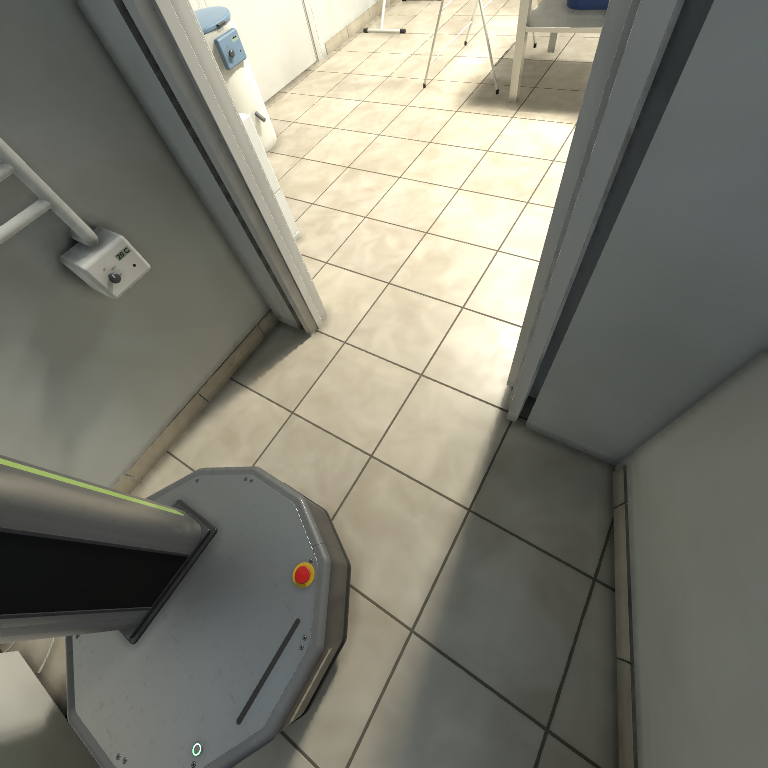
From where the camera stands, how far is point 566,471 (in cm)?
102.1

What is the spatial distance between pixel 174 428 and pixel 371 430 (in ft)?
2.251

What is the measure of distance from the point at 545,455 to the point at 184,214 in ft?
4.040

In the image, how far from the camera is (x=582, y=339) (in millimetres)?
697

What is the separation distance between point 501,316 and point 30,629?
1.382m

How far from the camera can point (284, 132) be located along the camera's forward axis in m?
2.291

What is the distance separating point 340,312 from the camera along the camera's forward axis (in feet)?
4.778

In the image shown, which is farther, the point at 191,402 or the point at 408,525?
the point at 191,402

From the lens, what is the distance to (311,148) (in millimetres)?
2139

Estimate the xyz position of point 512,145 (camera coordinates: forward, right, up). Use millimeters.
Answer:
(1834, 651, 1209)

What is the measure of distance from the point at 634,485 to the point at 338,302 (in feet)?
3.793

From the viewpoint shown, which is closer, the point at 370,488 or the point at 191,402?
the point at 370,488

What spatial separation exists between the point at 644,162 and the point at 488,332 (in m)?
0.877

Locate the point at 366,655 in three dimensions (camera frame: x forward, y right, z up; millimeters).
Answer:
(884, -43, -664)

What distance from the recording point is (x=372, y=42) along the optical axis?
279.1cm

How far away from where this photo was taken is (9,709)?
0.841 meters

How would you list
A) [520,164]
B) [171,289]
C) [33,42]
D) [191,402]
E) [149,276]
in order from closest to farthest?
1. [33,42]
2. [149,276]
3. [171,289]
4. [191,402]
5. [520,164]

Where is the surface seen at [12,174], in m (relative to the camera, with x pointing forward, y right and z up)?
(0.703, -0.721, 0.407)

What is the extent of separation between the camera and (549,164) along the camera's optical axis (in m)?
1.712

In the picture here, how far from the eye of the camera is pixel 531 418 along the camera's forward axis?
1.043 meters

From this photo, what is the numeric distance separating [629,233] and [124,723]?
119.2cm

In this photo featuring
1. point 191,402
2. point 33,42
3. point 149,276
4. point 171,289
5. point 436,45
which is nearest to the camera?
point 33,42
